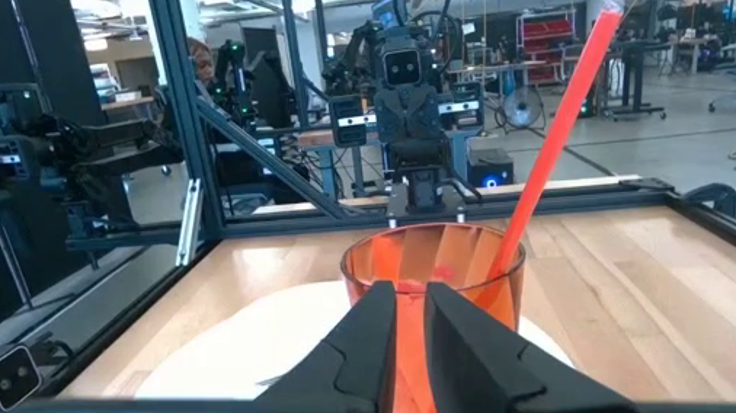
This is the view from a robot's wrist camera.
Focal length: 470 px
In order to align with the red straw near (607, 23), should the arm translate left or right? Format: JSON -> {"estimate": "right"}
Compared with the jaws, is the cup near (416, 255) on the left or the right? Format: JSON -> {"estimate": "right"}
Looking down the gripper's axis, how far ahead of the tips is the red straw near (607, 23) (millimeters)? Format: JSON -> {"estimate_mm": 60}
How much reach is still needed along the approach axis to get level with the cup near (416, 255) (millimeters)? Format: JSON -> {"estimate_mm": 137}
